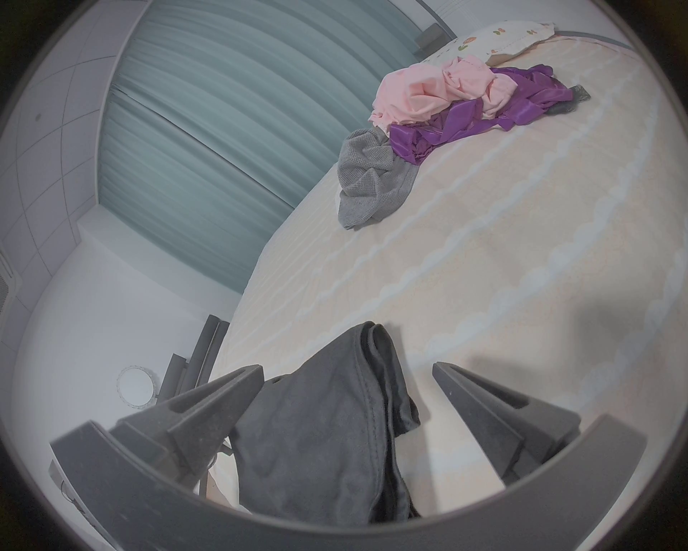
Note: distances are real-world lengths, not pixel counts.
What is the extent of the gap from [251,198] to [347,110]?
1.062 m

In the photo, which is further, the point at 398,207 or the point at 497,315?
the point at 398,207

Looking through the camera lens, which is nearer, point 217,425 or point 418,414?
point 217,425

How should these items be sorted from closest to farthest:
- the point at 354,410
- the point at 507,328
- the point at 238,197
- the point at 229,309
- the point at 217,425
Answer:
the point at 217,425 → the point at 507,328 → the point at 354,410 → the point at 238,197 → the point at 229,309

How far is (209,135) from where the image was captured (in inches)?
41.09

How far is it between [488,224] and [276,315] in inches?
16.84

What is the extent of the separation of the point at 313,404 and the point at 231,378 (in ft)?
0.418

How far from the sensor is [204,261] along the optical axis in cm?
199.1

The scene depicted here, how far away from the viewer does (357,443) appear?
11.0 cm

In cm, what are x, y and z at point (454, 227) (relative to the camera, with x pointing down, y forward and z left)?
(-4.8, 16.8, -11.1)

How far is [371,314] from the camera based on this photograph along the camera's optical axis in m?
0.198

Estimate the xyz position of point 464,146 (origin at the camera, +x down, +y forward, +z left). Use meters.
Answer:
(-0.191, 0.211, -0.178)

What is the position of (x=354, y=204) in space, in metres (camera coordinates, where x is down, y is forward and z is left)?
(-0.121, 0.305, -0.018)

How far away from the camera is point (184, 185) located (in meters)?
1.314

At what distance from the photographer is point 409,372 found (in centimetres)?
13.4

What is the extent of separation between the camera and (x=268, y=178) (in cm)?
136.6

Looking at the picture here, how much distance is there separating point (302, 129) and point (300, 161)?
24.3cm

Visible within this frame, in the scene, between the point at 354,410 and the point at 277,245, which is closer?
the point at 354,410

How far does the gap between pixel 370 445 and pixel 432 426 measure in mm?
45

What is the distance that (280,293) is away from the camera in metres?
0.481

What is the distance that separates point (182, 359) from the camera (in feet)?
5.262

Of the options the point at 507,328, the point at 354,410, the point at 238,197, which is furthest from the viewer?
the point at 238,197

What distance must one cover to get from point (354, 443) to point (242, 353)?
0.512 m
